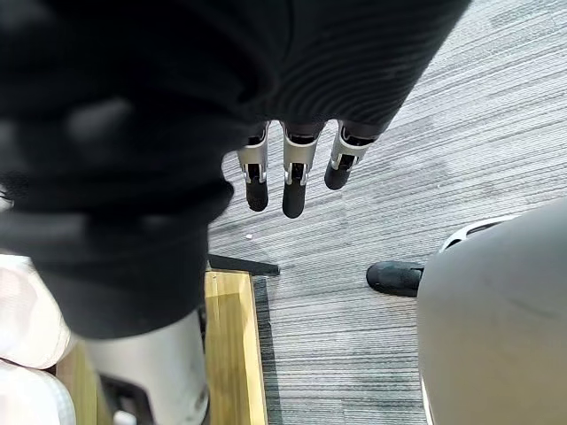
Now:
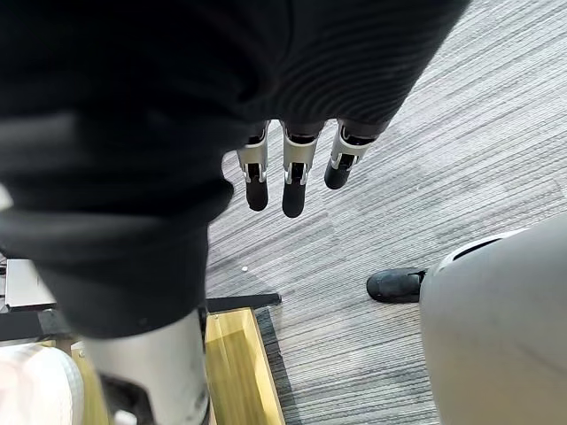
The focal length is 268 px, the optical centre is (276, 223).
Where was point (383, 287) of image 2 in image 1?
[383, 277]
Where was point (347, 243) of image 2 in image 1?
[356, 229]
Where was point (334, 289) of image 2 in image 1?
[334, 270]
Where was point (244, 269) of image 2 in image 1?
[249, 237]
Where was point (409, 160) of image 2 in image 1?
[436, 156]
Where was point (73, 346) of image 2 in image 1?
hidden
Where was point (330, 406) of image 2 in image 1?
[309, 379]
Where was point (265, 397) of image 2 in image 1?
[249, 360]
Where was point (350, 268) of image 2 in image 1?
[353, 254]
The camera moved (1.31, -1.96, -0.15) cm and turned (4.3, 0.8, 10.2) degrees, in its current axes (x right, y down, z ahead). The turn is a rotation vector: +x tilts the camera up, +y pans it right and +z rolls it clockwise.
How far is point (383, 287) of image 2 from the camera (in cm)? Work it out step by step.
Match in image 1: (383, 277)
Lens distortion: small
Corrected for the turn = (383, 277) rotated by (-4.3, -0.8, -10.2) degrees = (390, 278)
Disparity in y = 278 - 287 = -9 px, too small to triangulate
Depth by eye ~ 52.7 cm
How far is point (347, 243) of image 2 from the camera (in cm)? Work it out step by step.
Match in image 1: (356, 229)
Lens distortion: small
Corrected for the turn = (356, 229) rotated by (-4.3, -0.8, -10.2) degrees = (354, 235)
Disparity in y = 235 - 243 = -8 px, too small to triangulate
Depth by eye ~ 59.2 cm
